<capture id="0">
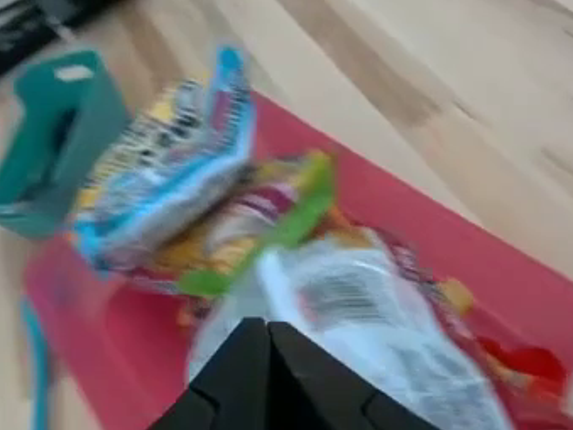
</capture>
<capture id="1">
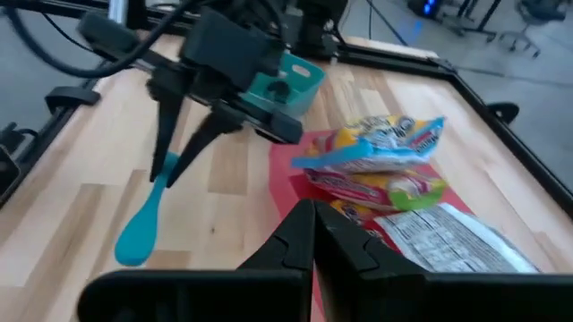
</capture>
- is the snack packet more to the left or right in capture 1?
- right
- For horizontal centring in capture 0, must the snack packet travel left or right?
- right
